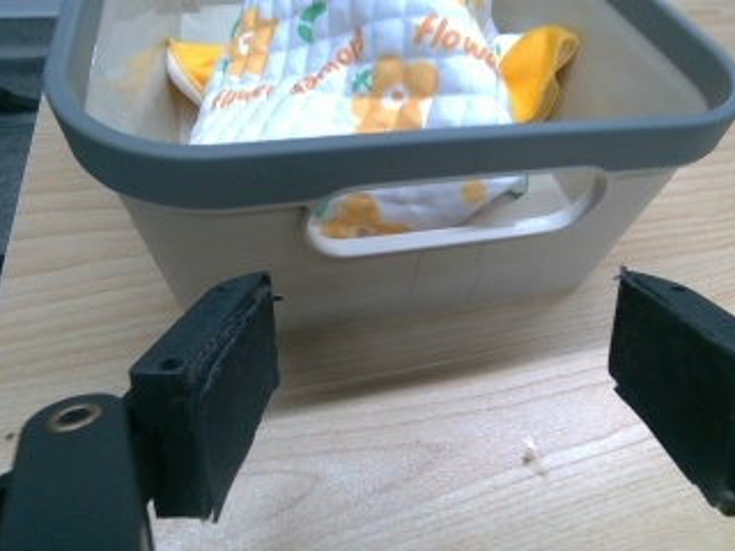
Is the point at column 575, row 451 at a shallower depth than the point at column 134, row 253?
Yes.
Is the bin at pixel column 400, row 143 less than 79 millimetres away from where the picture was taken?
No.
Can you see the cloth?
Yes.
